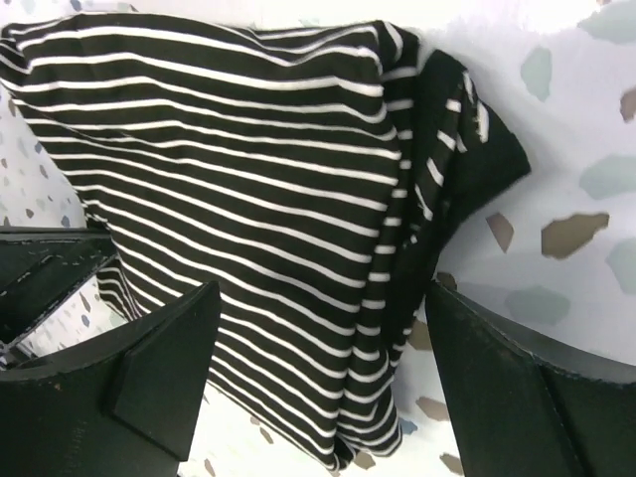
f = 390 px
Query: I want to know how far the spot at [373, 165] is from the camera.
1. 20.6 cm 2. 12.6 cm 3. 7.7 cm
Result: 2. 12.6 cm
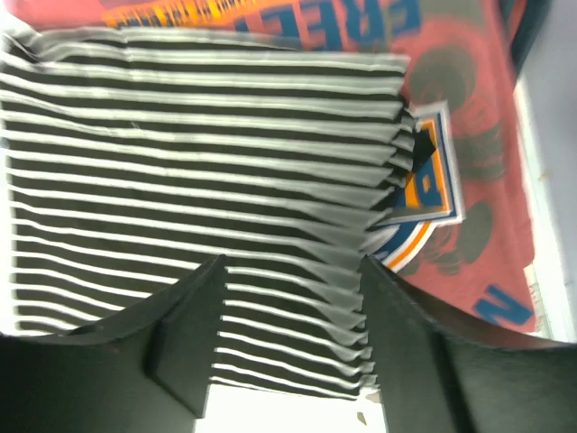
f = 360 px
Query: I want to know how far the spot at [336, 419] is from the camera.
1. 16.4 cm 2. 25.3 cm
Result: 2. 25.3 cm
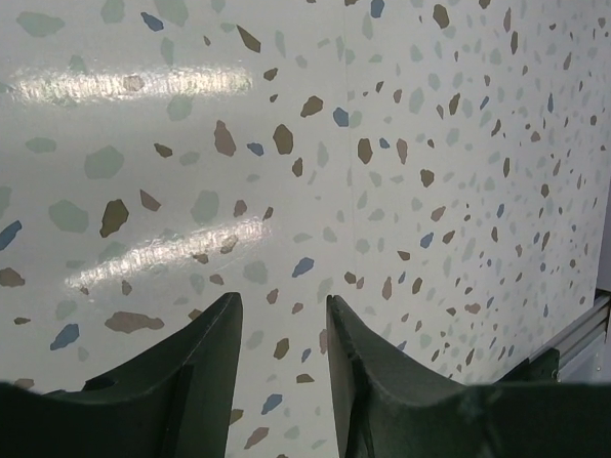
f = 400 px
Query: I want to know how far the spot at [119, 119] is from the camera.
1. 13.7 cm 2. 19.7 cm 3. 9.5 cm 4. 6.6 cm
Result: 2. 19.7 cm
